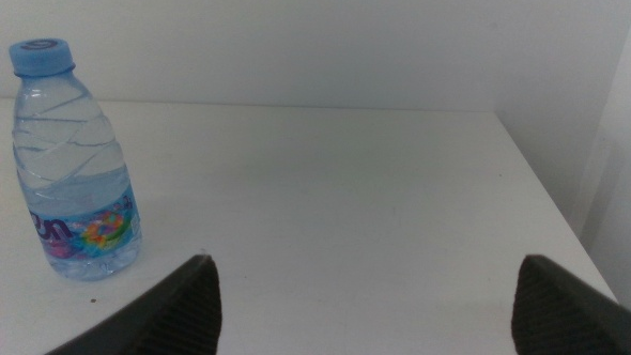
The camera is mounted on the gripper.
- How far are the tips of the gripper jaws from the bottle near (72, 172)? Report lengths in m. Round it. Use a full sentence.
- The distance from the fingertips to the bottle near (72, 172) is 0.26 meters.
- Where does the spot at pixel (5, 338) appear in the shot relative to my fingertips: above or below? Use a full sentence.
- In the shot, the spot at pixel (5, 338) is below the fingertips.
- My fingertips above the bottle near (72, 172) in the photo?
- No.
